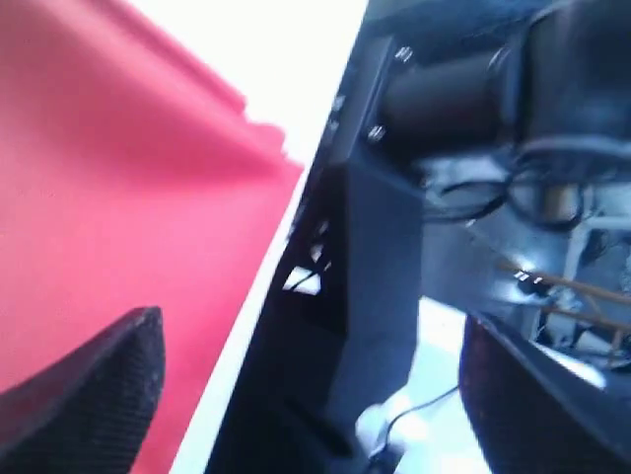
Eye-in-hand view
est. distance the point at <554, 164> to the cloth at <100, 197>: 25 cm
distance from camera to the point at <529, 416>: 9 cm
the point at <102, 275> range from camera: 25 cm
